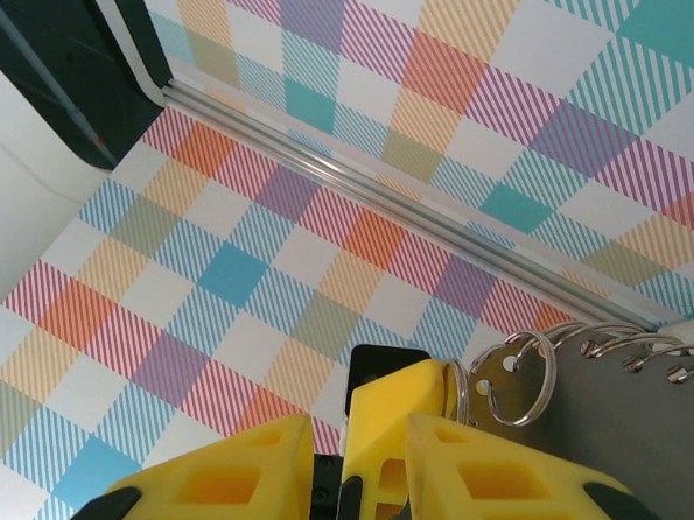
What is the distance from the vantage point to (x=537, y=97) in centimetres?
50.1

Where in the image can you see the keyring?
[547, 386]

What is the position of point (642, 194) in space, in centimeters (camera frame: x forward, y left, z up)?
(53.8, -35.1, 7.8)

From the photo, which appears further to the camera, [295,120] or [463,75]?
[295,120]

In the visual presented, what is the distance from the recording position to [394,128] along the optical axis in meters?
0.66

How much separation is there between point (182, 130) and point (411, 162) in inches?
16.94

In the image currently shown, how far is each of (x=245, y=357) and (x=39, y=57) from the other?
2209mm

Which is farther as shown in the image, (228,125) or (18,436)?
(228,125)

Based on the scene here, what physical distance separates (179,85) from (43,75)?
1730mm

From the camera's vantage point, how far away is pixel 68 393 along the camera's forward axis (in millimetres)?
678

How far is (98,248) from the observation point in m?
0.76

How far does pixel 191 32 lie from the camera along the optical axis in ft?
2.31

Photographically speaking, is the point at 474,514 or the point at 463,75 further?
the point at 463,75

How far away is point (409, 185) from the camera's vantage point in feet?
2.52

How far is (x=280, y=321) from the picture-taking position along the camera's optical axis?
0.74 metres

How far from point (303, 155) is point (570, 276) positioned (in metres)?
0.50

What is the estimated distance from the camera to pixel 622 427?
0.11m

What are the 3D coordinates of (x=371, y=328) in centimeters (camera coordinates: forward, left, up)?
(74.6, -4.0, -11.1)
